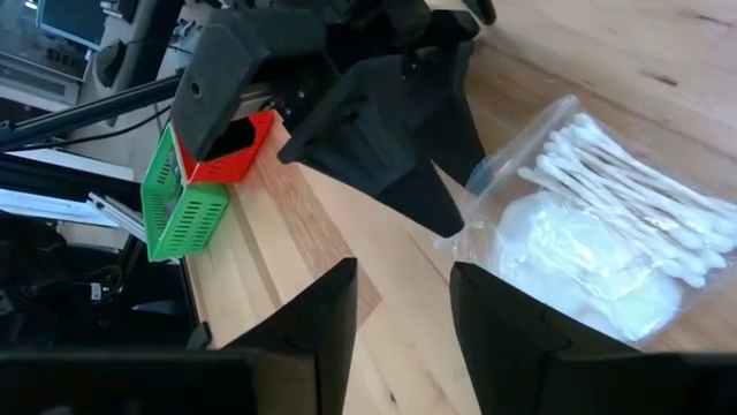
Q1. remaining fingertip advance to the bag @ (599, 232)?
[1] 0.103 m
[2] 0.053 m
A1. [2]

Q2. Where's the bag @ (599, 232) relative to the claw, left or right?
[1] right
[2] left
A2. [1]

